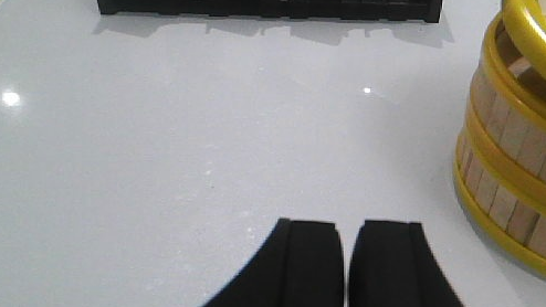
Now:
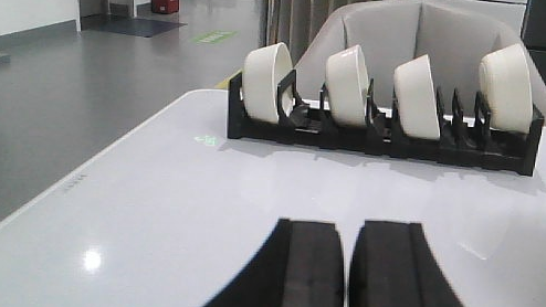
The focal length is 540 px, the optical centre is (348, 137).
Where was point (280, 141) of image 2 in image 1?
[162, 12]
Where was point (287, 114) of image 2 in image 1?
out of view
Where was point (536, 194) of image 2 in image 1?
[442, 46]
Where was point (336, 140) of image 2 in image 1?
[227, 6]
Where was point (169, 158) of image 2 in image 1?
[35, 53]
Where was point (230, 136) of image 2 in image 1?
[103, 12]
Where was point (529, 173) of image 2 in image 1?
[436, 20]
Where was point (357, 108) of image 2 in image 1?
out of view
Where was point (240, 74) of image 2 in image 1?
out of view
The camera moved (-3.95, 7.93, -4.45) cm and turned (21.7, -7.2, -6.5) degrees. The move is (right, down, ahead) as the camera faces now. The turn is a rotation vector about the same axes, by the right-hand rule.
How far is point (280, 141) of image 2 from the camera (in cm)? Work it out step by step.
Same point in image 1: (162, 12)
Lens distortion: small
With the camera's turn undone = (162, 12) rotated by (-21.7, 7.2, 6.5) degrees = (242, 204)
Disparity in y = 204 − 141 = 63 px
Pixels from centre = 204 − 137 = 67 px
Depth = (focal length × move down − pixels from centre × move ahead) ÷ disparity = (540 × 7.93 − 67 × (-4.45)) ÷ 63 = (4282.2 − (-298.15)) ÷ 63 = 4580.35 ÷ 63 = 72.7 cm
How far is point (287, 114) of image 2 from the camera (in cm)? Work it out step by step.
Same point in image 1: out of view, so can't triangulate
Depth by eye ≈ 74.5 cm
